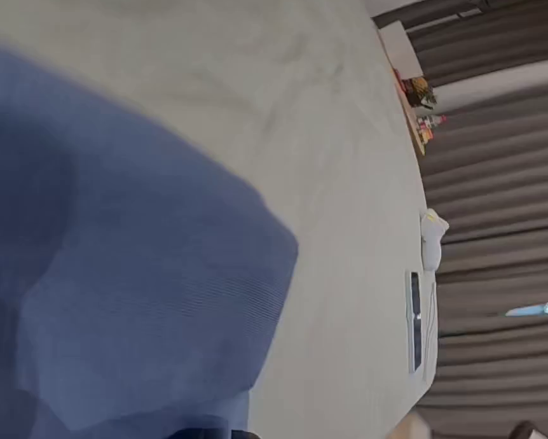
Question: Find the distance between pixel (65,88) and the camera.
Answer: About 0.10 metres.

Question: Find the distance between pixel (424,85) and the camera.
Answer: About 1.95 metres.

Question: Find the depth of pixel (430,14).
Answer: About 3.16 metres.

Question: How far is pixel (165,52) from where the picture was taken?
Answer: About 0.15 metres.

Question: How far do you reckon pixel (424,85) is from pixel (165,52)?
Answer: About 2.15 metres.

Question: How far is it from pixel (284,178) over to pixel (508,366)?
Answer: About 2.99 metres.

Question: Check which of pixel (284,178) and pixel (500,404) is farther from the camera.
Answer: Pixel (500,404).

